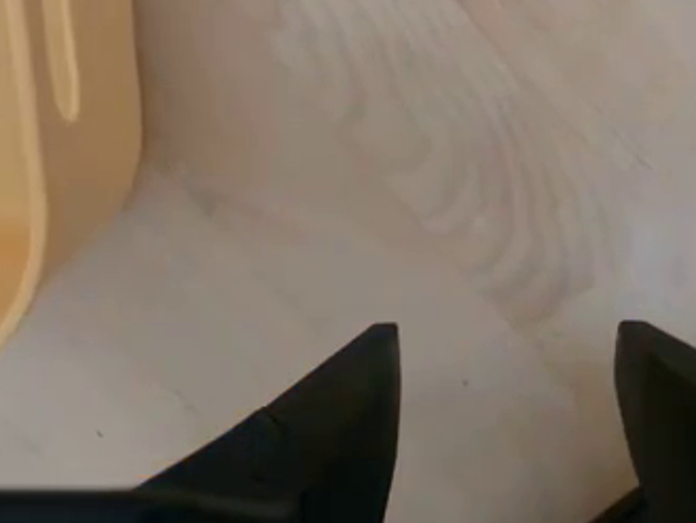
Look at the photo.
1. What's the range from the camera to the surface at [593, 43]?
I'd say 185 mm.
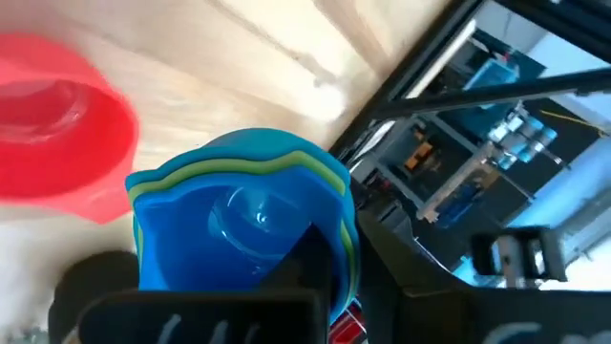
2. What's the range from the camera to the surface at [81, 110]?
I'd say 172 mm.
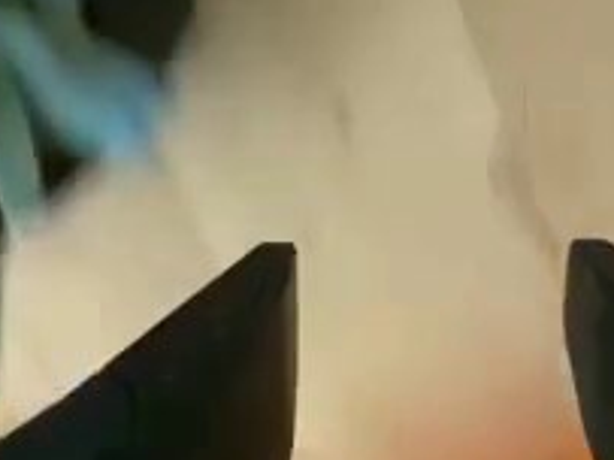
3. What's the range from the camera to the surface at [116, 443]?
I'd say 65 mm.
